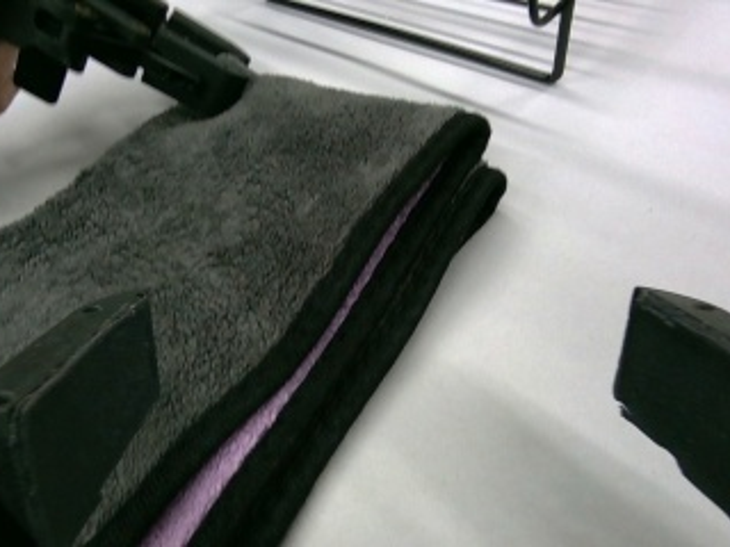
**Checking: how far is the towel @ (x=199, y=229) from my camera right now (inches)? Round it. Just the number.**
7

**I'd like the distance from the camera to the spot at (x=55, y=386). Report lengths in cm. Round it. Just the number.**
6

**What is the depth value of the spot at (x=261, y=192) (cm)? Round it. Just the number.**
17

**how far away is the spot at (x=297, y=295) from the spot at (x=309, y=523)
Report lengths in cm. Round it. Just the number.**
6

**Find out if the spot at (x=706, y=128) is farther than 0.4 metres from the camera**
No

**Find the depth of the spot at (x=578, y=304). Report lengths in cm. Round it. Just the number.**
15

